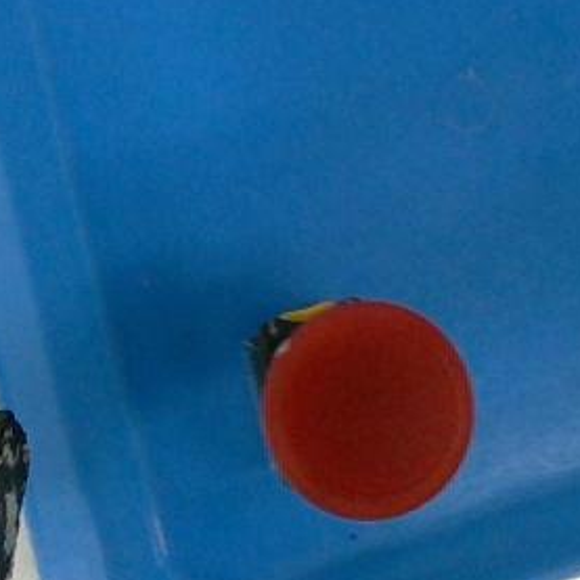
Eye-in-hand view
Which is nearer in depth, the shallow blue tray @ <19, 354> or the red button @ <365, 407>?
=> The red button.
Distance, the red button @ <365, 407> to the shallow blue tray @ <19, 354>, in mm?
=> 83 millimeters.
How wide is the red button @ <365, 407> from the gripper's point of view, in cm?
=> 4 centimeters.
